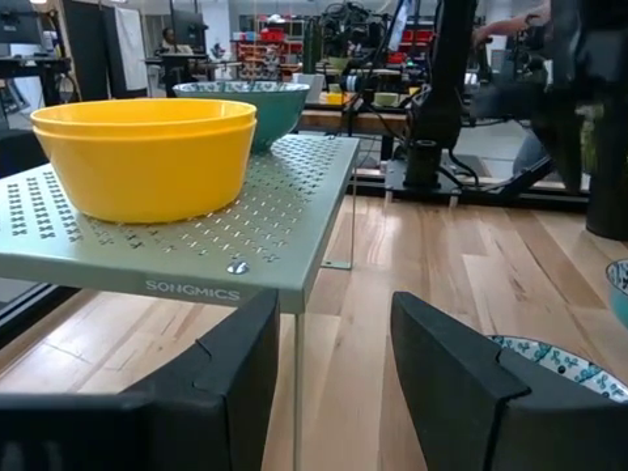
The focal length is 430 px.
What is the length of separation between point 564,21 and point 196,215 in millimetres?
339

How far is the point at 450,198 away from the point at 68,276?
2.208 ft

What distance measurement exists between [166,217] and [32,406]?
0.656 feet

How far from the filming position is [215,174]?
0.228 meters

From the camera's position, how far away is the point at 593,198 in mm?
661

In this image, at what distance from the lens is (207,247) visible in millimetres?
198

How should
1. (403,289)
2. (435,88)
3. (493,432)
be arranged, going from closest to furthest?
(493,432)
(403,289)
(435,88)

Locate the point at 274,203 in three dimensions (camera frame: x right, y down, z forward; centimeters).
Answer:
(-2.4, -1.9, 25.8)

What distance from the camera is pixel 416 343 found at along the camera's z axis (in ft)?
0.293

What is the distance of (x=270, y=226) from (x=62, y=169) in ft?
0.368

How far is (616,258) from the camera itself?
0.579 metres

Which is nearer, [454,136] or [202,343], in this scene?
[202,343]

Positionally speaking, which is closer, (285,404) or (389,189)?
(285,404)

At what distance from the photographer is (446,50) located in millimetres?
639

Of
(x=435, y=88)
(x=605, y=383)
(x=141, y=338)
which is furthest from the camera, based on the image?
(x=435, y=88)

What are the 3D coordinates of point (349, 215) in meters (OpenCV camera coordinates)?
(0.057, -0.032, 0.686)

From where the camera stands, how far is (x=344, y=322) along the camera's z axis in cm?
40.4

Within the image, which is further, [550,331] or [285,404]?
[550,331]

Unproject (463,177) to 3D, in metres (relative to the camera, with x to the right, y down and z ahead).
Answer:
(0.289, -0.112, 0.824)

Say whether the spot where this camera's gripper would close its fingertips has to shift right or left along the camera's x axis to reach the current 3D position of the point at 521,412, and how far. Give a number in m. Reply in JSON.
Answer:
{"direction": "right", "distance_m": 0.019}

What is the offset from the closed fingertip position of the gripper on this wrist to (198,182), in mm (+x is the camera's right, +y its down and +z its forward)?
(-69, -48, 113)

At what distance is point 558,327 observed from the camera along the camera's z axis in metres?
0.408

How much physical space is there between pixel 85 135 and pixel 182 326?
0.761ft

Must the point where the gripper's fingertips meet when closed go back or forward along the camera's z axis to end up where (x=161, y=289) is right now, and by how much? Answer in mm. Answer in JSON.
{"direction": "forward", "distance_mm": 68}

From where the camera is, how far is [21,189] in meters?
0.268

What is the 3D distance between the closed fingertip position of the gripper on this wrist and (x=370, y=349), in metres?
0.258
